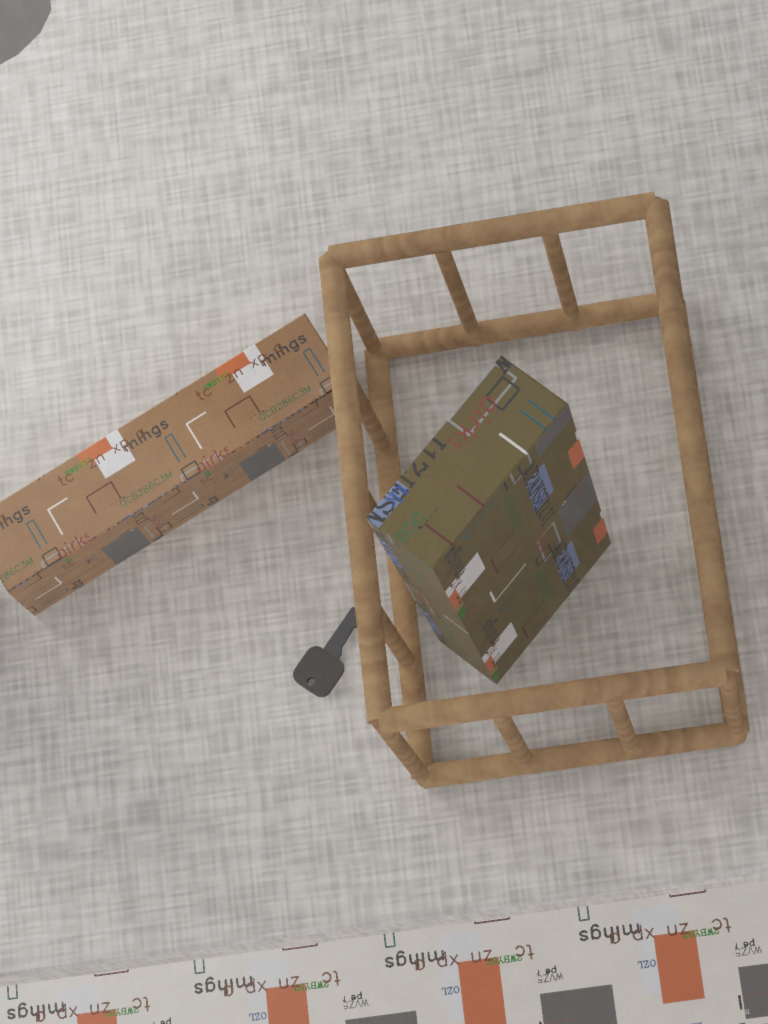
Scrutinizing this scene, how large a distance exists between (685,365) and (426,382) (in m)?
0.194

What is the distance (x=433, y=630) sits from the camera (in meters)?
1.259

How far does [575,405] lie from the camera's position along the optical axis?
1303 millimetres

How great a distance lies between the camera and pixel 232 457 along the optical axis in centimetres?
128.1

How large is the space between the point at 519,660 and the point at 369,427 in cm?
13.2

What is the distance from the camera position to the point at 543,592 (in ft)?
4.048

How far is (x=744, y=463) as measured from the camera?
1.280 metres

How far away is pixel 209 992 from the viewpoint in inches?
85.01

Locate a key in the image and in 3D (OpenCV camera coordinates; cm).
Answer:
[325,660], at (-2.8, 7.1, 128.2)

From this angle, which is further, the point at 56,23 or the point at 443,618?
the point at 56,23

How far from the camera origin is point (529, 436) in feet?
3.561

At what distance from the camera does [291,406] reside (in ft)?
4.193

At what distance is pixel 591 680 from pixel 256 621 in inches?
8.99

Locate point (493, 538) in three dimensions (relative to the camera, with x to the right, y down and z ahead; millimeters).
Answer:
(46, 11, 1118)

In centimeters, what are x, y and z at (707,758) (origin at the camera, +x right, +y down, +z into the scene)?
(15.1, 11.5, 124.1)

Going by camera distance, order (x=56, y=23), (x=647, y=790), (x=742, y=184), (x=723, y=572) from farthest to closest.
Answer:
1. (x=56, y=23)
2. (x=742, y=184)
3. (x=647, y=790)
4. (x=723, y=572)

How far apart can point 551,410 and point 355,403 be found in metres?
0.125

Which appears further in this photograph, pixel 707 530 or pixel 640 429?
pixel 640 429
